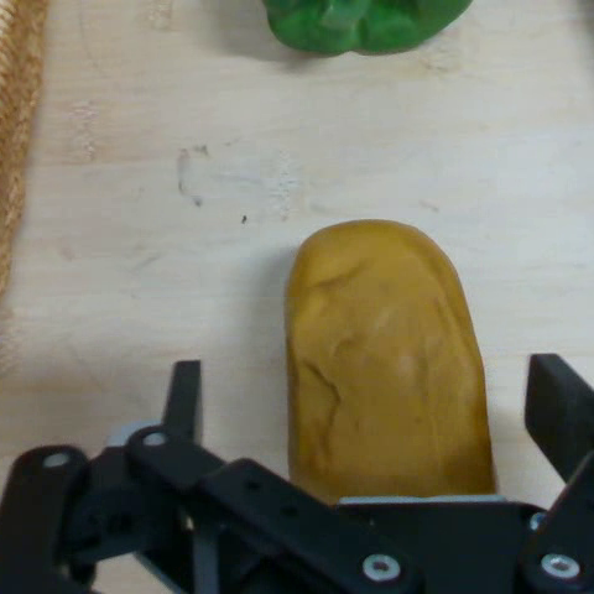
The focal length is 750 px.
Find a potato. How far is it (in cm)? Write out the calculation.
Location: (386, 374)
Opposite edges: (287, 364), (479, 353)
Size in pixels = sqrt((479 - 287)^2 + (364 - 353)^2) = 192 px
Real size ≈ 4.6 cm
Depth = focal length * real size / size in pixels = 750 * 4.6 / 192 = 18.0 cm
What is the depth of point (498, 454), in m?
0.217
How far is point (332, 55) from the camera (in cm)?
25.7
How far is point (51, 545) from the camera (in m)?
0.108
